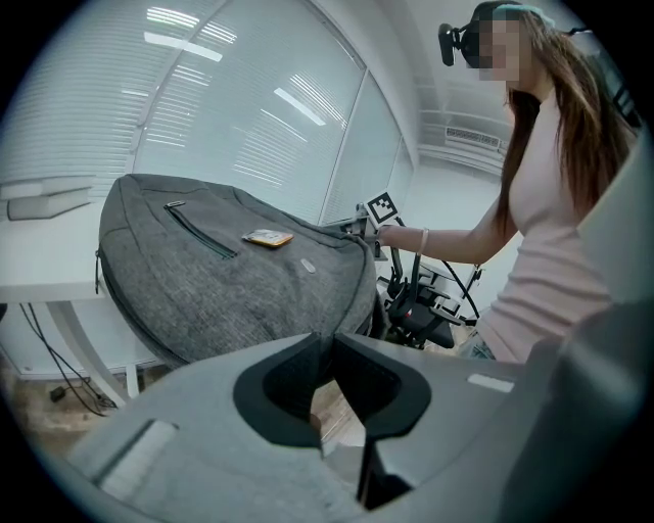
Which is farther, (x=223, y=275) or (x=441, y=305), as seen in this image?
(x=441, y=305)

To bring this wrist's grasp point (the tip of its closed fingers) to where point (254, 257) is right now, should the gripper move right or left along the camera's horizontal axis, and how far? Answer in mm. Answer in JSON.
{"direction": "left", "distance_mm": 85}

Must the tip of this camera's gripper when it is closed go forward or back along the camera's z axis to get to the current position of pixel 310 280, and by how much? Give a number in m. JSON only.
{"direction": "forward", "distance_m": 0.051}

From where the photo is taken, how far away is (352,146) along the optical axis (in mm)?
1080

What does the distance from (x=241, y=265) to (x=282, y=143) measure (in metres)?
0.852

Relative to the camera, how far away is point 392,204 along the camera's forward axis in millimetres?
307

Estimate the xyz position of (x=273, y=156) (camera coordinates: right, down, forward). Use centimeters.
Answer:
(-27.4, -53.3, 70.3)

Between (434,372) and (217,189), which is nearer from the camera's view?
(434,372)

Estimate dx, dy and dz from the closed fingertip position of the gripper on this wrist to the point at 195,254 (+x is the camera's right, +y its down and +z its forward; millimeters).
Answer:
(-131, -56, 11)

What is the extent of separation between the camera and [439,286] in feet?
7.678

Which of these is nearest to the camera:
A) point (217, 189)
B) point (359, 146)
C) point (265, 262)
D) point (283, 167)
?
point (265, 262)

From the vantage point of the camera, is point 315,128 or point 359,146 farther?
point 359,146

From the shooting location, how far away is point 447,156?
6.589 feet

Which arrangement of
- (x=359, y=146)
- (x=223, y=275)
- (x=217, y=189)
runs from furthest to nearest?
(x=359, y=146) > (x=217, y=189) > (x=223, y=275)

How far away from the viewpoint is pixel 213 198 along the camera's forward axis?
255mm

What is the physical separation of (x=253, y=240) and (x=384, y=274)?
116.16 inches

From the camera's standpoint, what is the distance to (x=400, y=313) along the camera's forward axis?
4.035 ft

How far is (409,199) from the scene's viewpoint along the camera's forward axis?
263.9 cm

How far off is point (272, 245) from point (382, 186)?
1915mm

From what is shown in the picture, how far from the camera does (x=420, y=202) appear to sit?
2.534m

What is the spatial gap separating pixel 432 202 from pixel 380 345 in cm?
321.3

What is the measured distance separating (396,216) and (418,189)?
3002 mm

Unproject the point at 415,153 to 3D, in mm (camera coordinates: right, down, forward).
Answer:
(1593, -1856, 2204)

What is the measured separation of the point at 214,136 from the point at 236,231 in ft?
2.045

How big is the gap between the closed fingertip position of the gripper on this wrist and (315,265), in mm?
96

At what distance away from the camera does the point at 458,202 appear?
216.4 cm

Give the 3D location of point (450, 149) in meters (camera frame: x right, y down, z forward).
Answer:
(2.131, -1.860, 1.879)
